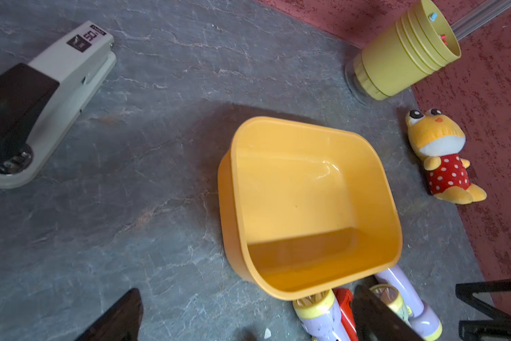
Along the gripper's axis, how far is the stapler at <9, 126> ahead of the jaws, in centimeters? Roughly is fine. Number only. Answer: 7
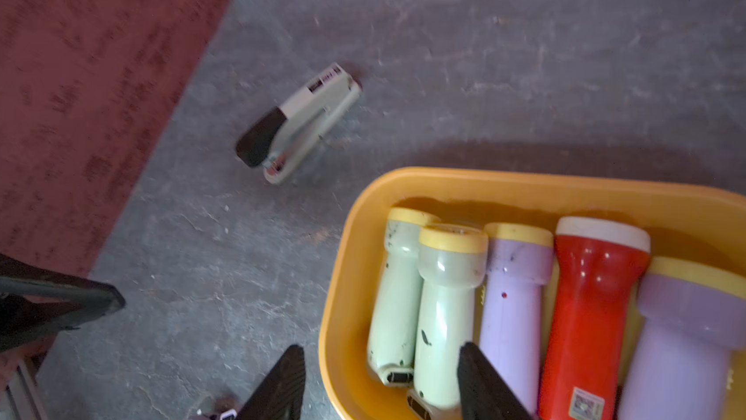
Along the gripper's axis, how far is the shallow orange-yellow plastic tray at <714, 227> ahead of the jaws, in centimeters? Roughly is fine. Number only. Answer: 7
